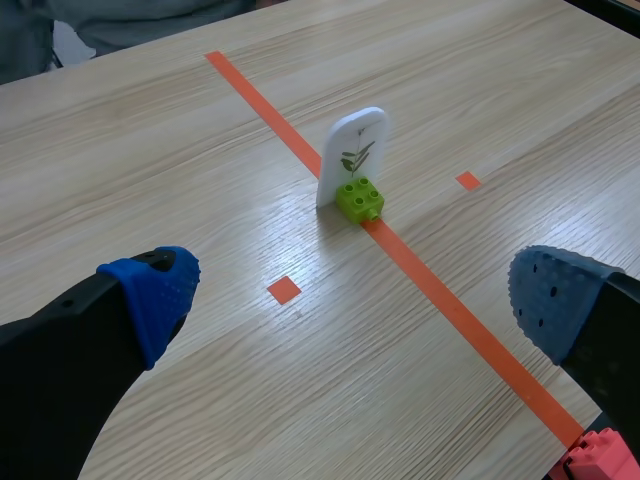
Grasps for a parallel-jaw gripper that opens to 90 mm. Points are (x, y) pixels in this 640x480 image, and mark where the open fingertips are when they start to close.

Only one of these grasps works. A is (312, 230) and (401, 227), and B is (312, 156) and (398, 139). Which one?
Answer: B

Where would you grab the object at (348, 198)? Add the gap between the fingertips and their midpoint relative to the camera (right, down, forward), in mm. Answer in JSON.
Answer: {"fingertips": [[311, 153], [400, 144]], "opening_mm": 73, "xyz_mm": [26, -79, 314]}

